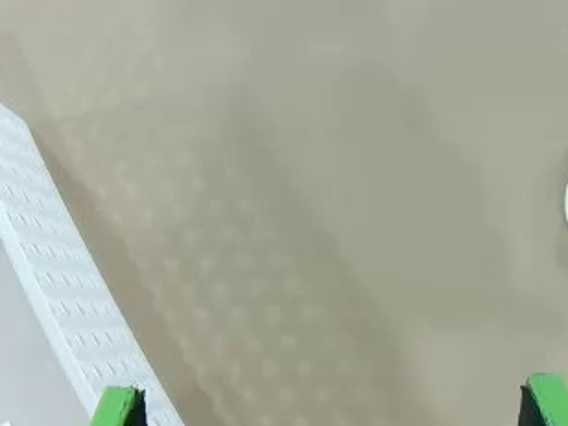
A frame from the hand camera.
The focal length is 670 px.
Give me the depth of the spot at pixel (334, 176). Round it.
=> around 26 centimeters
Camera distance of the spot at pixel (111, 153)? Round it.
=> around 27 centimeters
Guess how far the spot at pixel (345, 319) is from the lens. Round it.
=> around 25 centimeters
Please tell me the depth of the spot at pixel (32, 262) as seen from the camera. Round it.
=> around 21 centimeters
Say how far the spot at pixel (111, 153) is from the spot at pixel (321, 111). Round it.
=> around 9 centimeters
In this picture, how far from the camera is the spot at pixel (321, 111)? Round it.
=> around 26 centimeters
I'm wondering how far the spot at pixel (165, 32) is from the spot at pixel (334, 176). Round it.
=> around 10 centimeters
